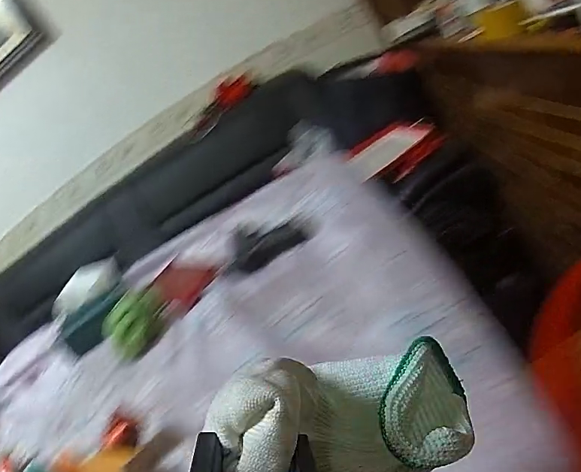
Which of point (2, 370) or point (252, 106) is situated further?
point (252, 106)

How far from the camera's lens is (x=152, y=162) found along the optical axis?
1735 mm

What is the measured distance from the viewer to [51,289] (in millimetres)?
1757

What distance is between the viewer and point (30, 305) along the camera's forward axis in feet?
5.81

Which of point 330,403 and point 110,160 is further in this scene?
point 110,160

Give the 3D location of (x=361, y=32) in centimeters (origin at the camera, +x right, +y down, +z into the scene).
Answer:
(29.8, -83.5, 173.7)

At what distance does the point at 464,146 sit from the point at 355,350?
951 mm

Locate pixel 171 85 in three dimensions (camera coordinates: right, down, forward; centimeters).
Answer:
(-46.6, -63.3, 178.5)

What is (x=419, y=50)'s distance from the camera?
117.2 cm

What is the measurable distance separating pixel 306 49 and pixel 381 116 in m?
0.59

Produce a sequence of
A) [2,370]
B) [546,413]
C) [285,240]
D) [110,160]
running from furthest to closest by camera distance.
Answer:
[110,160] > [2,370] > [285,240] > [546,413]

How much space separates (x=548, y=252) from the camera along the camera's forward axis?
0.92 m

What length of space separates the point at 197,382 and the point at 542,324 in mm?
328

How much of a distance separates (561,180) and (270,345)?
0.63 metres

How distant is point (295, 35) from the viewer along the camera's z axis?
173.6 centimetres

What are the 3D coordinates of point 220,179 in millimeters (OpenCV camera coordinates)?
(-249, -209, 1660)

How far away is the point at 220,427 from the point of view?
0.344 ft

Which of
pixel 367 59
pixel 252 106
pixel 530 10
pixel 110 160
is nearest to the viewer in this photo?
pixel 530 10

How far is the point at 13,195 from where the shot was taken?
186.6 centimetres

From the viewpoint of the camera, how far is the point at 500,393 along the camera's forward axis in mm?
250

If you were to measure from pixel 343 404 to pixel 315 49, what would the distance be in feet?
5.98

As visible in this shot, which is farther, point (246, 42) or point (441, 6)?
point (246, 42)

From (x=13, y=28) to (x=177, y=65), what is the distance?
759 millimetres
